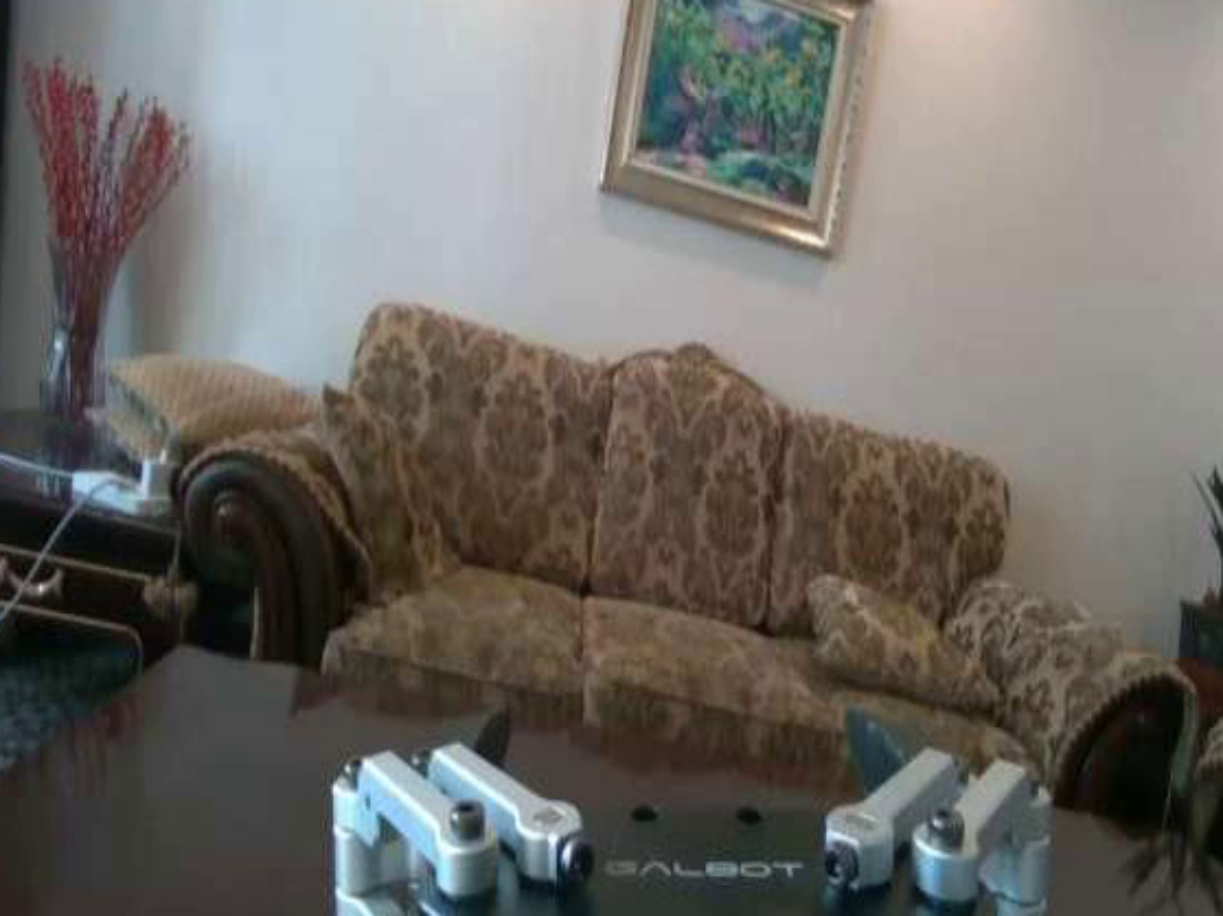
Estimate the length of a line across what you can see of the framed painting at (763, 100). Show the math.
Physical size ≈ 78.7 cm
Opposite edges: (618, 79), (857, 114)
Apparent size = √((857 - 618)² + (114 - 79)²) = 242 px
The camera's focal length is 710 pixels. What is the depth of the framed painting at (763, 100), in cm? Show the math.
Depth = focal length · physical size / apparent size = 710 · 78.7 / 242 = 230.9 cm
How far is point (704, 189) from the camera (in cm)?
234.3
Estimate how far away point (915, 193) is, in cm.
240.1
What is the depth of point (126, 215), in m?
2.082
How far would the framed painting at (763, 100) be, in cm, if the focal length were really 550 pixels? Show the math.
Depth = focal length · physical size / apparent size = 550 · 78.7 / 242 = 178.9 cm
